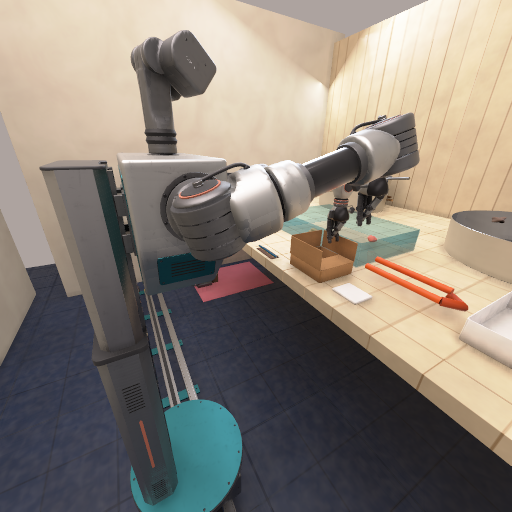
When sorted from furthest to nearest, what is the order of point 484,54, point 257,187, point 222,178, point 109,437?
point 484,54, point 109,437, point 222,178, point 257,187

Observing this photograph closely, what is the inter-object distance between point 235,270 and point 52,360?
179.0cm

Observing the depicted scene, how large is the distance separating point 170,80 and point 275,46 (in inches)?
104.06

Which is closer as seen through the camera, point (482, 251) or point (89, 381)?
point (482, 251)

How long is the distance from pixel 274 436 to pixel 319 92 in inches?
131.27

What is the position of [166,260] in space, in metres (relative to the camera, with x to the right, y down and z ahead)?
(-0.172, 0.009, 0.466)

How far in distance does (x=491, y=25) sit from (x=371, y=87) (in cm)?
91.5

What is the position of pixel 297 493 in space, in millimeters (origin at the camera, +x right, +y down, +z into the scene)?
(182, 1039, 1058)

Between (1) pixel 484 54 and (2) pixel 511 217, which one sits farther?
(1) pixel 484 54

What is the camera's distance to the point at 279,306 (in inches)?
90.32

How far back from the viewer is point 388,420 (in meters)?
1.349

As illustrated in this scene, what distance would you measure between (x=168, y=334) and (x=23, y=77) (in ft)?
6.975

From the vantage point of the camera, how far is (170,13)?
1958 millimetres

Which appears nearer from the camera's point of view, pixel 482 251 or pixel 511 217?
pixel 482 251

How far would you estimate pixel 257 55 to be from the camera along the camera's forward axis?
237.8 cm

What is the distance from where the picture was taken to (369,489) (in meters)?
1.074

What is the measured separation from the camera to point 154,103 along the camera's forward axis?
0.487 meters

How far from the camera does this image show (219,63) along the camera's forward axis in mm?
2250

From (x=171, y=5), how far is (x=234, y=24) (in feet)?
1.810

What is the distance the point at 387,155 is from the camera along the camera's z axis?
0.421 metres

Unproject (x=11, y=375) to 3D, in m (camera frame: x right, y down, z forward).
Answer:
(-1.585, 0.775, 1.567)

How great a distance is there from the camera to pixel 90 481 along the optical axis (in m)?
1.083

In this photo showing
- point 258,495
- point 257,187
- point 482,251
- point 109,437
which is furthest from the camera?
point 109,437
